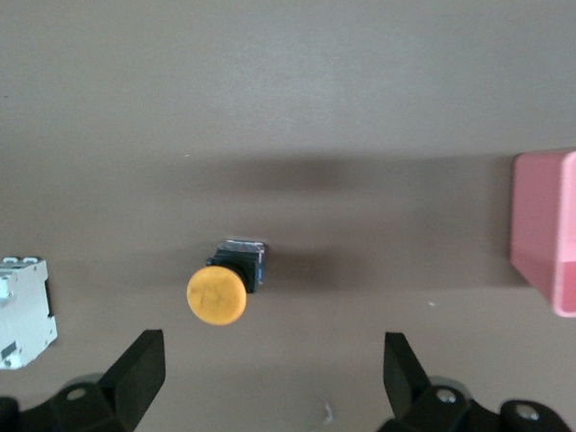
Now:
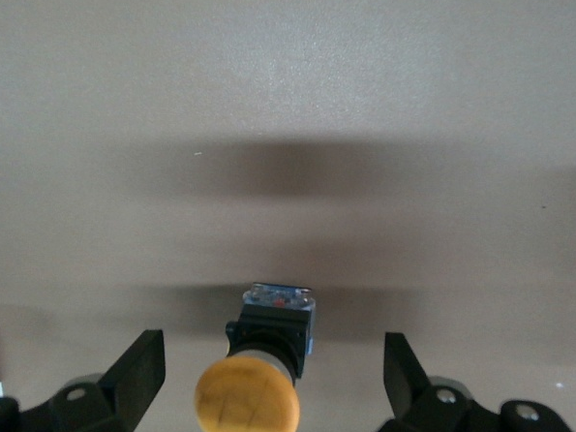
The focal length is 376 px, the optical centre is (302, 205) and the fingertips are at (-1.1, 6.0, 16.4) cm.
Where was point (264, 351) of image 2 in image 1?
[227, 267]
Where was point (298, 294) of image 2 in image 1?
[254, 245]
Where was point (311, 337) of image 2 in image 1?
[260, 268]
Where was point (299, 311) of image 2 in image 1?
[253, 253]
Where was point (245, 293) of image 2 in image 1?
[219, 245]
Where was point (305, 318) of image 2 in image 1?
[256, 256]
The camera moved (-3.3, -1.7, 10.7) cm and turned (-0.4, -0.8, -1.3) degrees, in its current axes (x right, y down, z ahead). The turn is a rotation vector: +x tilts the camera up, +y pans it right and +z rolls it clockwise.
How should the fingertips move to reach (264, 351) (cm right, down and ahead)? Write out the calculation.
Match in image 1: (227, 267)
Lens distortion: small
Corrected for the turn = (227, 267) rotated by (0.4, 0.8, 1.3) degrees = (231, 262)
Parallax in y = 262 - 351 = -89 px
Pixels from centre = 262 - 205 = 57 px
Depth = (focal length * move down - pixels from centre * move ahead) / parallax = (376 * (-1.7) - 57 * 10.7) / (-89) = (-639.2 - 609.9) / (-89) = -1249.1 / (-89) = 14.0 cm
Right of the camera = (x - centre x) * depth / focal length = (264 - 302) * 14.0 / 376 = -1.4 cm
Down from the camera = (y - centre y) * depth / focal length = (351 - 205) * 14.0 / 376 = 5.4 cm
Offset = (right, down, depth) - fingertips = (-1.4, 5.4, 14.0) - (-1.1, 6.0, 16.4) = (-0.3, -0.6, -2.4) cm
If I closed now, would that point be between the fingertips? yes
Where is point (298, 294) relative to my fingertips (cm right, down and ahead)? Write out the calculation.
Match in image 1: (254, 245)
Lens distortion: small
Corrected for the turn = (254, 245) rotated by (0.4, 0.8, 1.3) degrees = (258, 241)
Parallax in y = 241 - 294 = -53 px
Pixels from centre = 241 - 205 = 36 px
Depth = (focal length * move down - pixels from centre * move ahead) / parallax = (376 * (-1.7) - 36 * 10.7) / (-53) = (-639.2 - 385.2) / (-53) = -1024.4 / (-53) = 19.3 cm
Right of the camera = (x - centre x) * depth / focal length = (298 - 302) * 19.3 / 376 = -0.2 cm
Down from the camera = (y - centre y) * depth / focal length = (294 - 205) * 19.3 / 376 = 4.6 cm
Offset = (right, down, depth) - fingertips = (-0.2, 4.6, 19.3) - (-1.1, 6.0, 16.4) = (0.9, -1.4, 2.9) cm
If I closed now, would that point be between the fingertips? no
